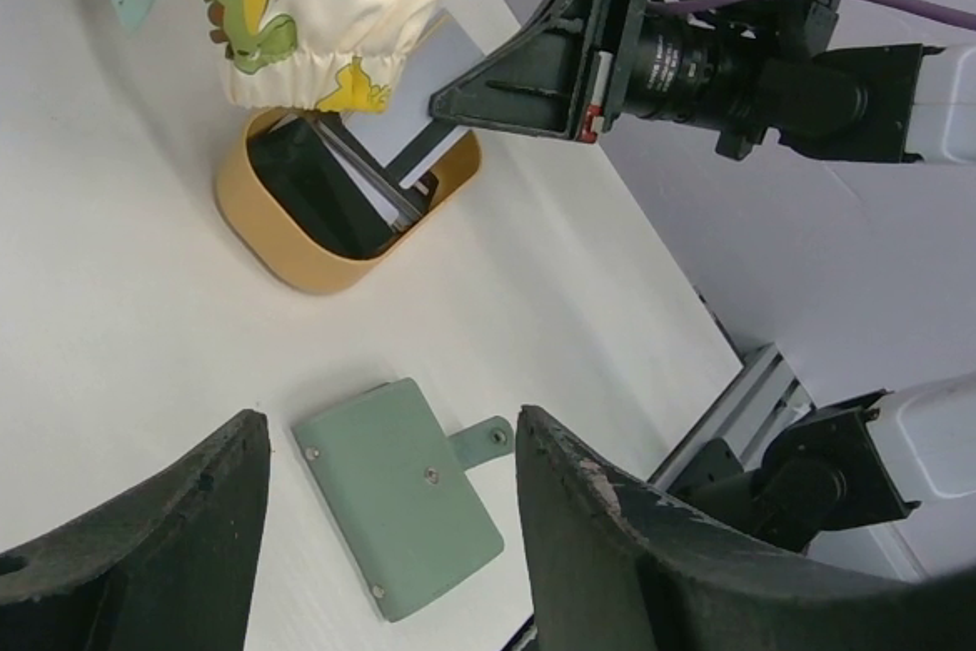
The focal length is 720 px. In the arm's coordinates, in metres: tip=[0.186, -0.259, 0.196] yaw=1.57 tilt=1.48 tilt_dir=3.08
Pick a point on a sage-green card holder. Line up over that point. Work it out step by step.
Sage-green card holder: at (391, 466)
Spot straight below the gripper: (123, 601)
Offset right in the image: about 0.114 m
Offset up in the image: about 0.076 m
Image right, in the arm's axes = (cos(yaw), sin(yaw)) = (cos(1.57), sin(1.57)) = (0.001, 1.000)
Image up, in the arm's axes = (-sin(yaw), cos(yaw)) = (-1.000, 0.001)
Move = offset right * image right + offset up * image up = 0.114 * (0.001, 1.000) + 0.076 * (-1.000, 0.001) = (-0.076, 0.114) m
Target = tip + move = (0.186, -0.259) + (-0.076, 0.114) = (0.110, -0.145) m
Length of the move = sqrt((-0.076)^2 + 0.114^2) = 0.137 m
Lined up to begin with (within 0.02 m)? 0.137 >= 0.02, so no
